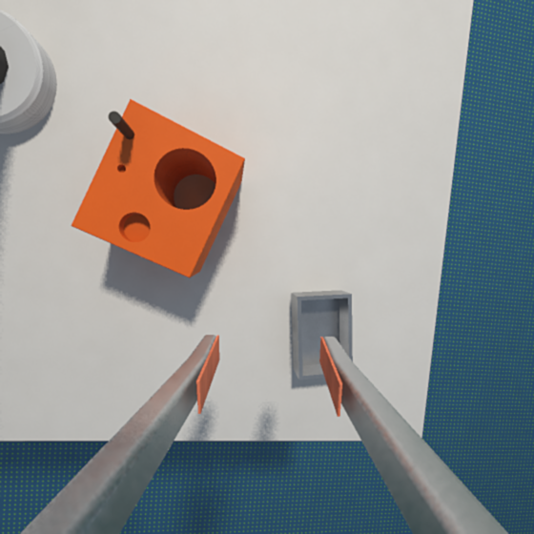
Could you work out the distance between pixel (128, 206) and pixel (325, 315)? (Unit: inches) 8 inches
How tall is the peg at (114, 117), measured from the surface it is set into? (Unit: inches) 1 inch
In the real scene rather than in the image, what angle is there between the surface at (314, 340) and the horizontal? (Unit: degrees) 0 deg
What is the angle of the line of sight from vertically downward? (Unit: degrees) 8 deg
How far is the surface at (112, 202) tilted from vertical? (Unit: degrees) 90 deg
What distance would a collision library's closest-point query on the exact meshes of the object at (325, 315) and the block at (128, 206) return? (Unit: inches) 3 inches
